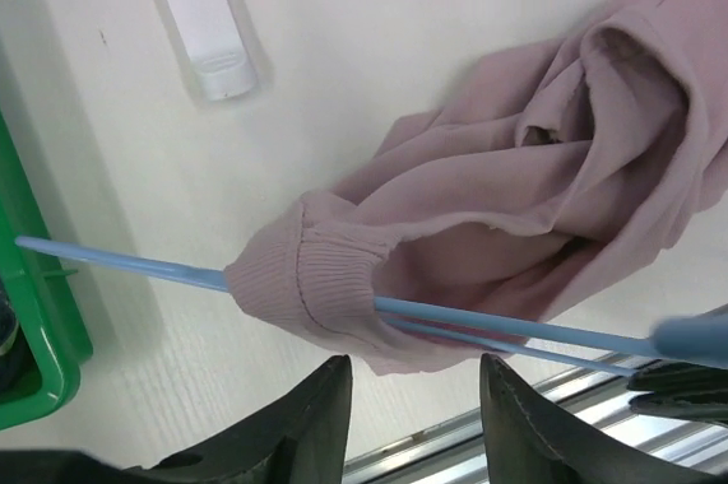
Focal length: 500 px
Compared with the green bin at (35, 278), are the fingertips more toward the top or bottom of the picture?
bottom

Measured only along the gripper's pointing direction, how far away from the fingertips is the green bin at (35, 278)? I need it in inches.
2.6 inches

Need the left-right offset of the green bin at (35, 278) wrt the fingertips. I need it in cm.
left 16.8 centimetres

